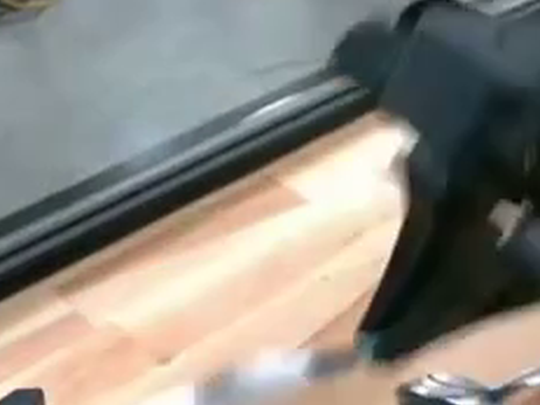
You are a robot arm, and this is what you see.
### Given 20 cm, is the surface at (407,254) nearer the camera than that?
no

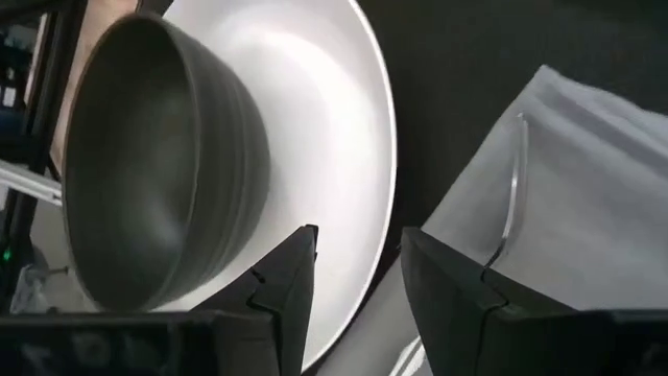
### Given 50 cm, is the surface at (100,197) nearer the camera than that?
yes

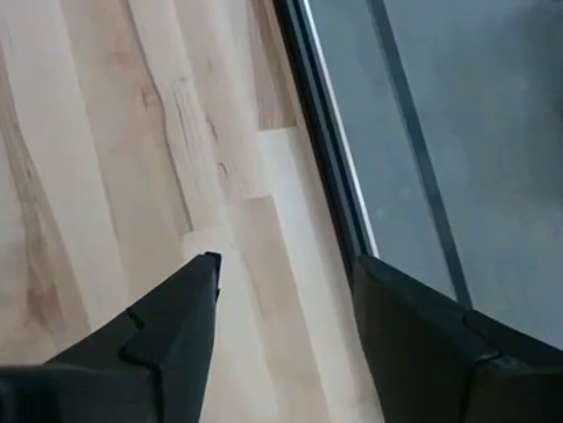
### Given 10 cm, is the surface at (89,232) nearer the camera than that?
no

